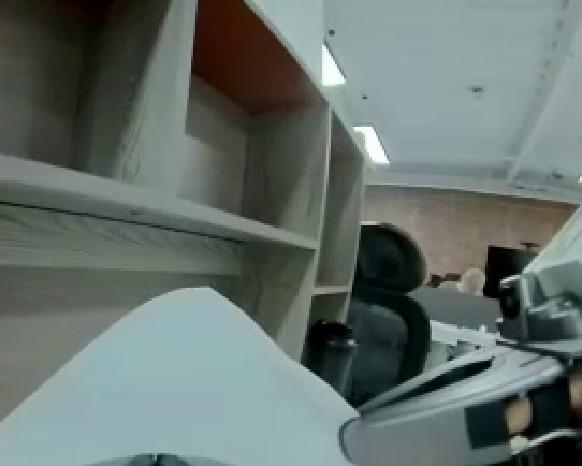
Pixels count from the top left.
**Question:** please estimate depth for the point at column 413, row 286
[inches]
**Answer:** Maybe 30.7 in.

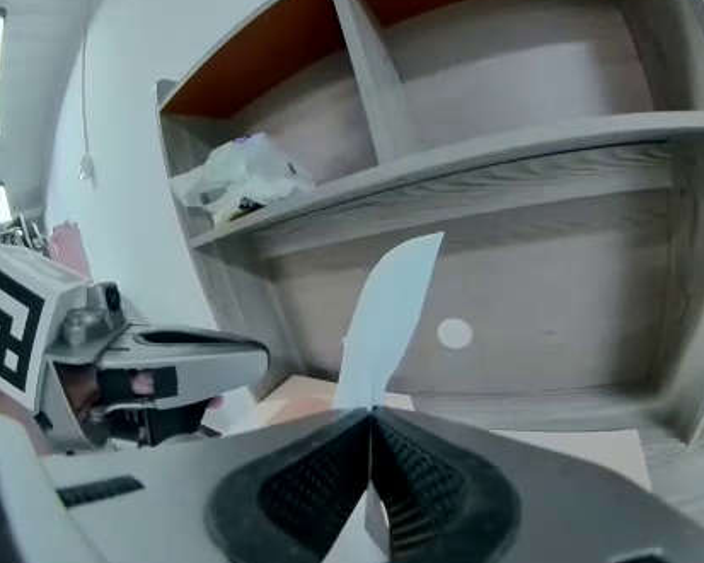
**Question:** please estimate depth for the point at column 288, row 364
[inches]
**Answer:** Maybe 18.9 in.

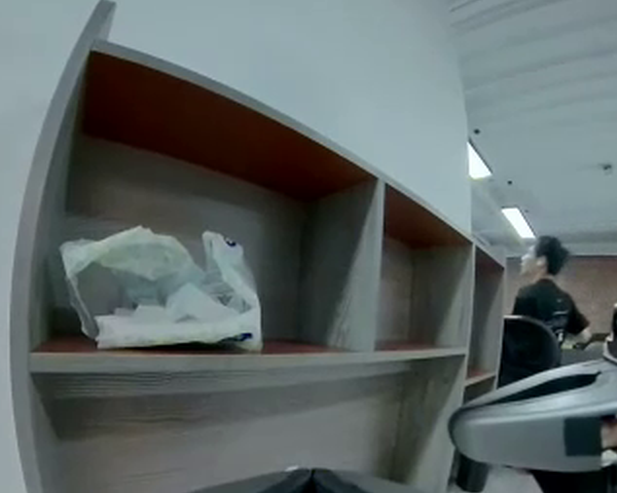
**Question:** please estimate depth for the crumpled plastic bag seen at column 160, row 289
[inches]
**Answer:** Maybe 7.9 in.

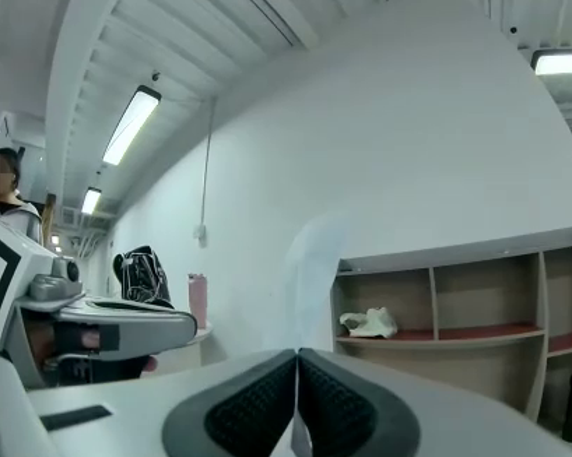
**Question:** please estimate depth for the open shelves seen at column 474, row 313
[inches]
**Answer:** Maybe 19.2 in.

